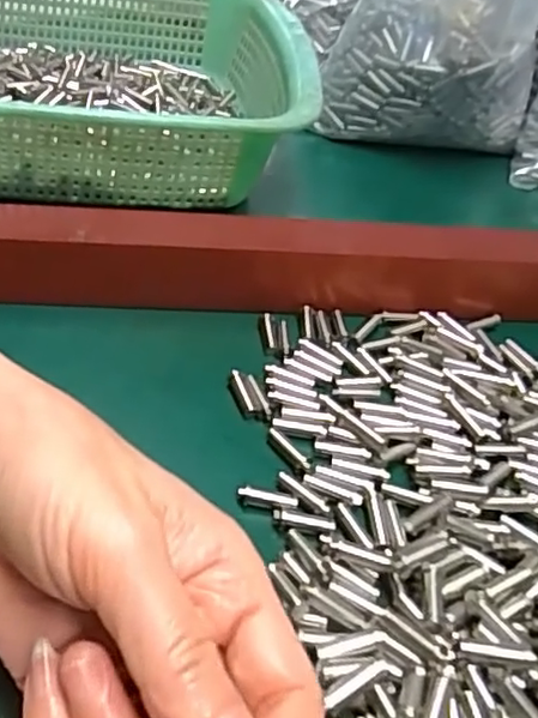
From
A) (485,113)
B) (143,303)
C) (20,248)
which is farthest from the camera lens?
(485,113)

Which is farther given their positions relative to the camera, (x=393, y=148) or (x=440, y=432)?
(x=393, y=148)

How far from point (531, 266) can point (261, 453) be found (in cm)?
16.4

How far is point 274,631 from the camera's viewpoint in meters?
0.190

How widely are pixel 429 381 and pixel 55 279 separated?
16.7 centimetres

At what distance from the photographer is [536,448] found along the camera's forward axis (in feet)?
1.030

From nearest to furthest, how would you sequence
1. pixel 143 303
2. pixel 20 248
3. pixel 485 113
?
pixel 20 248 < pixel 143 303 < pixel 485 113

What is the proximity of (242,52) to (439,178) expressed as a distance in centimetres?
16.3

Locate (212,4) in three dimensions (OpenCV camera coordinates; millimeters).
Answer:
(-38, -248, 464)

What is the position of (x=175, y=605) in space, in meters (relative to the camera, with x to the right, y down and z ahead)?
(-0.021, 0.051, 0.166)

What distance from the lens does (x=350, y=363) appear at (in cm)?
32.7

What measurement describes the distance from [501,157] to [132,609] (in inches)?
17.26

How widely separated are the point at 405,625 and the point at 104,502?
11.6 centimetres

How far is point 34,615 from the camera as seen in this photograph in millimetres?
191

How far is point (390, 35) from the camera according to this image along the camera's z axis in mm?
445

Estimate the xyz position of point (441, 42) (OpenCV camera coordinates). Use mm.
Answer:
(108, -198, 437)

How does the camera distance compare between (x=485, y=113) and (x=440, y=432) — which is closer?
(x=440, y=432)

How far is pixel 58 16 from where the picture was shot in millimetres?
462

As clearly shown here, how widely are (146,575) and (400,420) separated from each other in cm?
16.9

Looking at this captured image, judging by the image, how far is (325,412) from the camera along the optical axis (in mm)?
303

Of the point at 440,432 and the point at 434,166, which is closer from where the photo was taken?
the point at 440,432

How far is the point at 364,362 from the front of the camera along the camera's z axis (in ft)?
1.083

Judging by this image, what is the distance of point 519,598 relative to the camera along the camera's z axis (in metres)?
0.257
